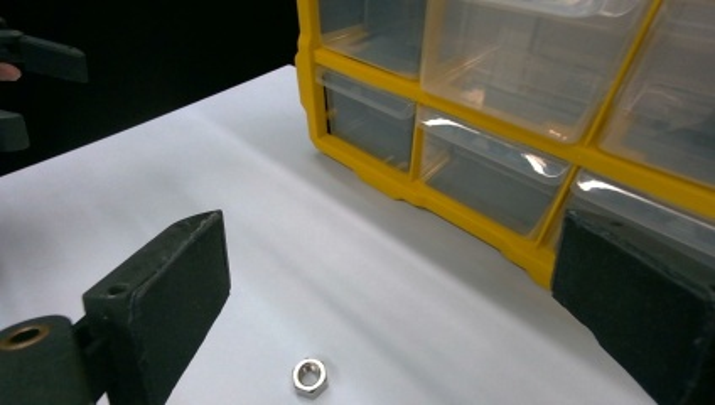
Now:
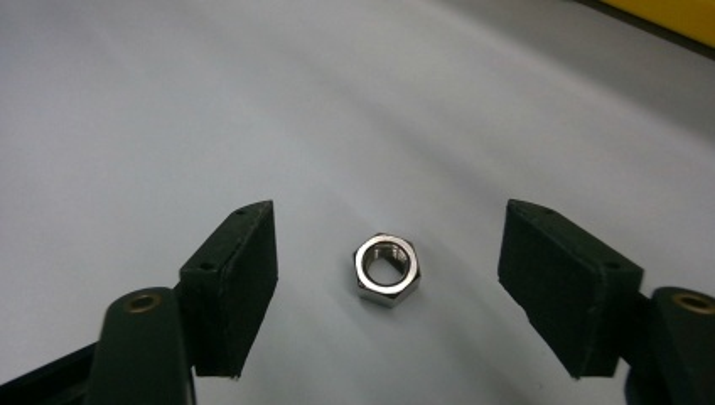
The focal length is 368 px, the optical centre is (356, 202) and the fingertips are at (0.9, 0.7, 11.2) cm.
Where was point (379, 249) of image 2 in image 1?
[305, 366]
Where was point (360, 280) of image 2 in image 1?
[295, 384]
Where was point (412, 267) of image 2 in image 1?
[322, 375]
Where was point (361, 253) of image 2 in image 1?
[297, 370]
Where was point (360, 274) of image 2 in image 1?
[295, 380]
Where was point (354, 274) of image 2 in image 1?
[292, 380]
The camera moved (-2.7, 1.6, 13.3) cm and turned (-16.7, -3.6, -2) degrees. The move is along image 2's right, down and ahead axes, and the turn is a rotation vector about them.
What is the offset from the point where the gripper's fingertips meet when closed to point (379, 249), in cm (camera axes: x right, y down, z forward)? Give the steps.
Same point in image 1: (305, 366)
Lens distortion: small
Corrected for the turn = (305, 366) rotated by (16.7, 3.6, 2) degrees = (328, 247)
Parallax in x = 328 - 379 = -51 px
Pixels from centre = 328 - 356 = -28 px
Depth = (focal length × move right - pixels from centre × move ahead) / parallax = (368 × (-2.7) - (-28) × 13.3) / (-51) = (-993.6 - (-372.4)) / (-51) = -621.2 / (-51) = 12.2 cm
Right of the camera = (x - centre x) × depth / focal length = (379 - 356) × 12.2 / 368 = 0.8 cm
Down from the camera = (y - centre y) × depth / focal length = (249 - 202) × 12.2 / 368 = 1.6 cm
From the fingertips = (right, down, depth) - fingertips = (0.8, 1.6, 12.2) - (0.9, 0.7, 11.2) = (-0.1, 0.9, 1.0) cm
Is that point where the fingertips would close? maybe
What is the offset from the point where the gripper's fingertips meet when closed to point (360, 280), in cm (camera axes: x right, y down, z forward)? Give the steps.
Same point in image 1: (295, 384)
Lens distortion: small
Corrected for the turn = (295, 384) rotated by (16.7, 3.6, 2) degrees = (319, 262)
Parallax in x = 319 - 360 = -41 px
Pixels from centre = 319 - 356 = -37 px
Depth = (focal length × move right - pixels from centre × move ahead) / parallax = (368 × (-2.7) - (-37) × 13.3) / (-41) = (-993.6 - (-492.1)) / (-41) = -501.5 / (-41) = 12.2 cm
Right of the camera = (x - centre x) × depth / focal length = (360 - 356) × 12.2 / 368 = 0.1 cm
Down from the camera = (y - centre y) × depth / focal length = (280 - 202) × 12.2 / 368 = 2.6 cm
From the fingertips = (right, down, depth) - fingertips = (0.1, 2.6, 12.2) - (0.9, 0.7, 11.2) = (-0.8, 1.9, 1.0) cm
Is that point where the fingertips would close? no
